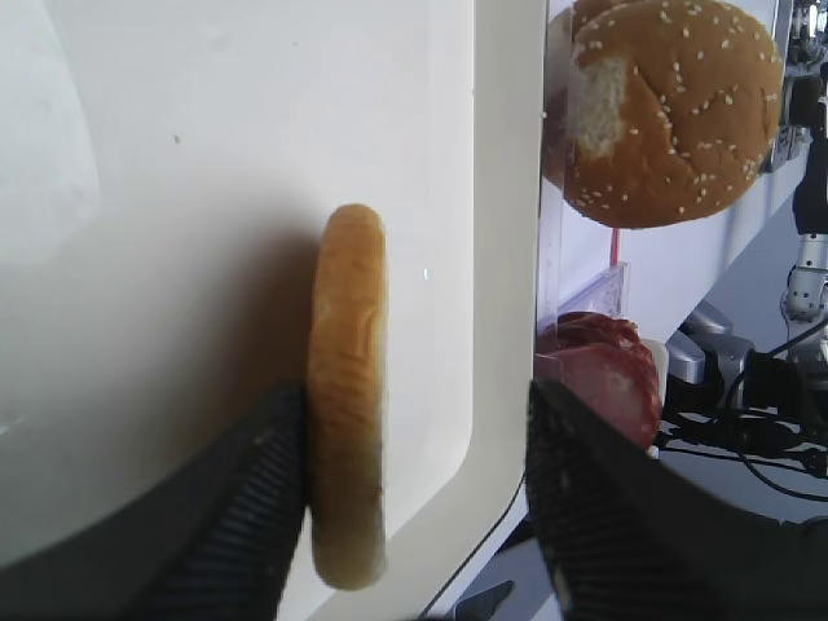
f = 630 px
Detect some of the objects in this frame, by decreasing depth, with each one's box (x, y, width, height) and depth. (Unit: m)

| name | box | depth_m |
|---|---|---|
| red meat | [536, 313, 125, 135] | 0.263 |
| sesame seed burger bun | [563, 0, 221, 228] | 0.224 |
| white bowl | [0, 0, 545, 621] | 0.139 |
| sesame seed burger bun | [307, 204, 80, 386] | 0.117 |

